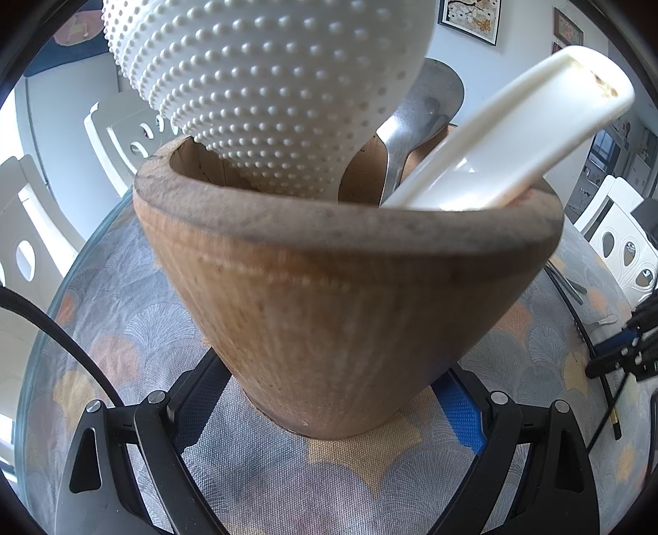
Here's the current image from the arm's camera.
<question>Give the 3D distance separating the spot at pixel (537, 358) and the spot at pixel (131, 330). In inches, please.</question>
<answer>11.6in</answer>
<question>Give the 3D distance separating the spot at pixel (305, 461) and the spot at pixel (455, 391). In inches, please.</question>
<answer>3.0in</answer>
<question>Give the 3D distance separating the spot at pixel (308, 225) and the spot at pixel (485, 277). In inches, please.</question>
<answer>1.1in</answer>
<question>Which one is more in the foreground, the spot at pixel (126, 164) or the spot at pixel (305, 461)?</question>
<answer>The spot at pixel (305, 461)</answer>
<question>How far does the camera sit from the spot at pixel (485, 277) in inches?</question>
<answer>1.3in</answer>
